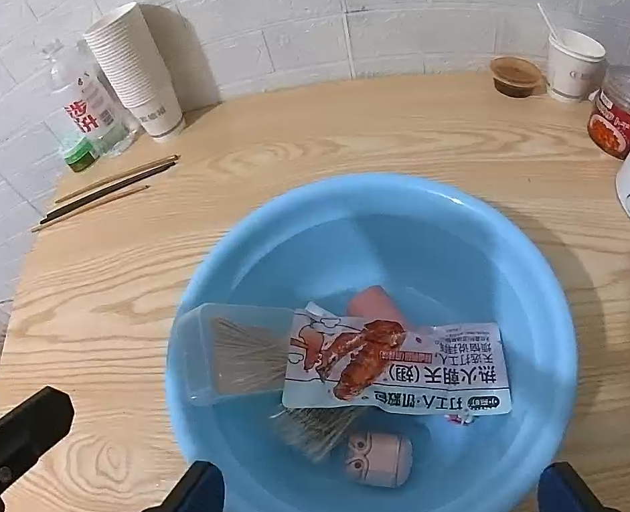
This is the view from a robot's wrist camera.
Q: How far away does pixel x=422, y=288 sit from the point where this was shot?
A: 278 mm
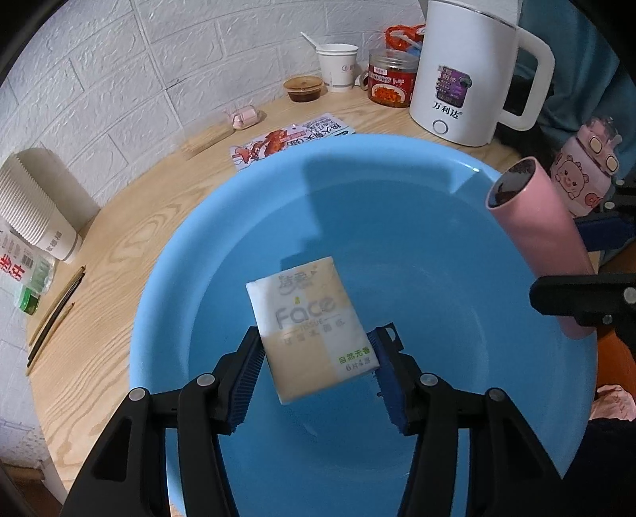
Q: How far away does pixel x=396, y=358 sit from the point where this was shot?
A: 85 mm
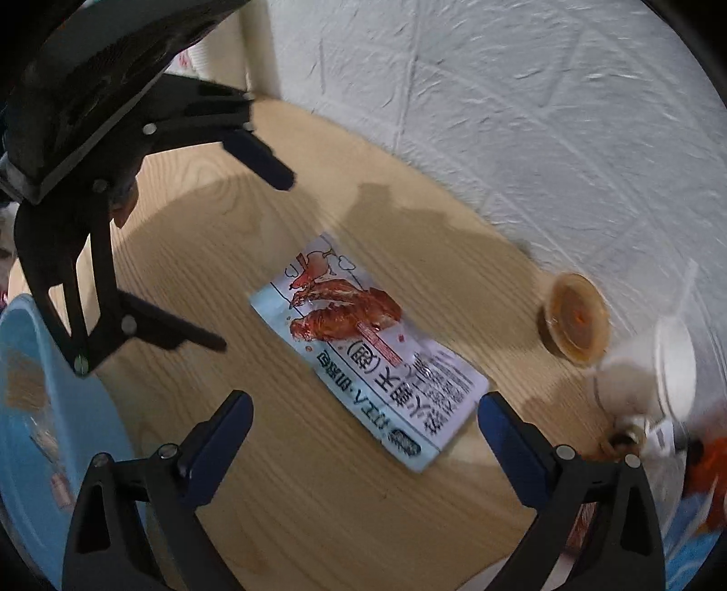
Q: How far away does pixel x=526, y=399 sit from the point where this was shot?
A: 157 mm
